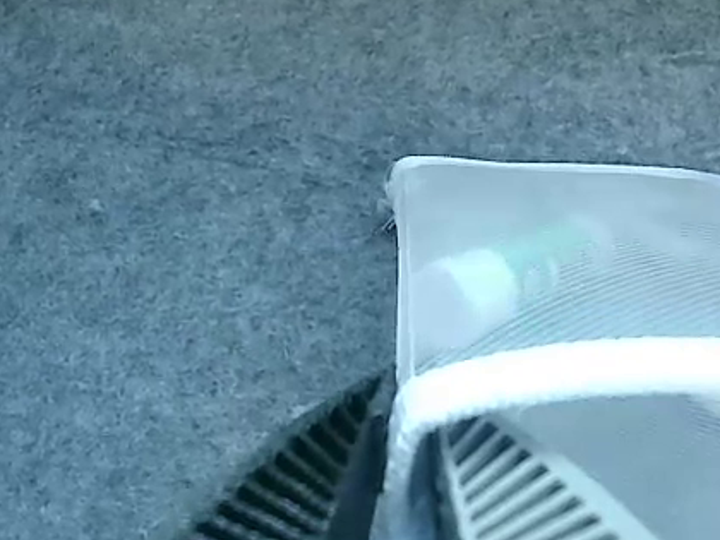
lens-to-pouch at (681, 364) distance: 10.1cm
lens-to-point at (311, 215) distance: 31.0cm
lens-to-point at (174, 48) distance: 33.5cm
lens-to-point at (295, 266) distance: 30.6cm
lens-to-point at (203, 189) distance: 32.0cm
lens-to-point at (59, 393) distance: 31.1cm
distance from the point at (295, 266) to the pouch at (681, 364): 21.6cm
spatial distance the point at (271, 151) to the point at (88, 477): 14.3cm
